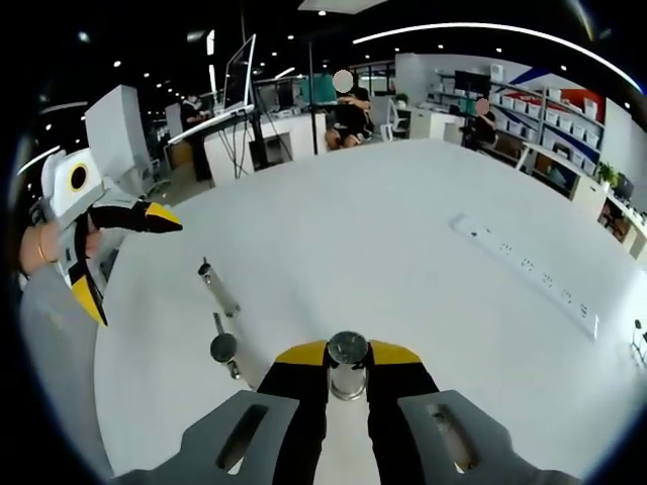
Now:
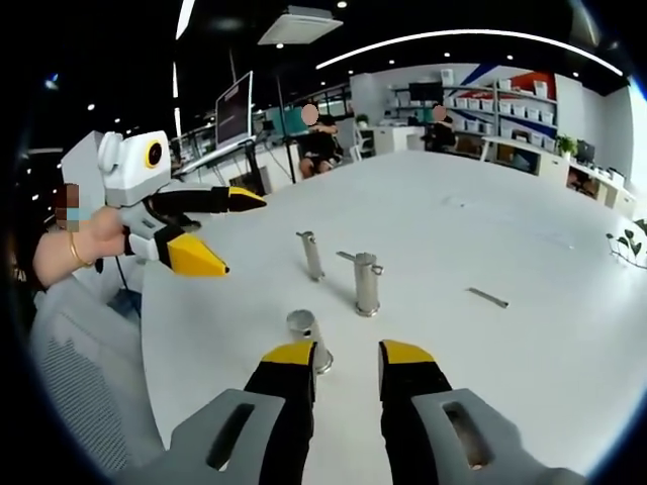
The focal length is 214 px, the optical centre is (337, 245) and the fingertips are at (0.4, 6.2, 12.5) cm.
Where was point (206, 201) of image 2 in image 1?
[129, 218]
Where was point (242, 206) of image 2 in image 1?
[161, 228]
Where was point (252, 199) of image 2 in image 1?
[168, 221]
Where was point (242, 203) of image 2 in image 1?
[160, 224]
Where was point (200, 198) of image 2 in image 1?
[123, 215]
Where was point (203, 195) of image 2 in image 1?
[125, 212]
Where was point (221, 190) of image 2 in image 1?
[141, 208]
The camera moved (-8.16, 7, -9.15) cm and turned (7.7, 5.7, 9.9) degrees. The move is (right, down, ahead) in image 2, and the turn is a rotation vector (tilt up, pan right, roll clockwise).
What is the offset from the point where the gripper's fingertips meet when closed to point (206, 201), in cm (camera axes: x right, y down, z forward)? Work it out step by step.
Same point in image 1: (129, 218)
Lens distortion: too large to triangulate
Estimated depth ≈ 19.7 cm
Right of the camera ≈ -14.1 cm
Down from the camera ≈ -4.8 cm
Offset = (right, down, depth) - fingertips = (-14.1, -4.8, 19.7) - (0.4, 6.2, 12.5) = (-14.5, -11.0, 7.2) cm
Between the fingers? no
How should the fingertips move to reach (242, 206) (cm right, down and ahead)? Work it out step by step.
Same point in image 1: (161, 228)
Lens distortion: too large to triangulate
Estimated depth ≈ 21.5 cm
Right of the camera ≈ -10.4 cm
Down from the camera ≈ -4.3 cm
Offset = (right, down, depth) - fingertips = (-10.4, -4.3, 21.5) - (0.4, 6.2, 12.5) = (-10.8, -10.5, 9.0) cm
Between the fingers? no
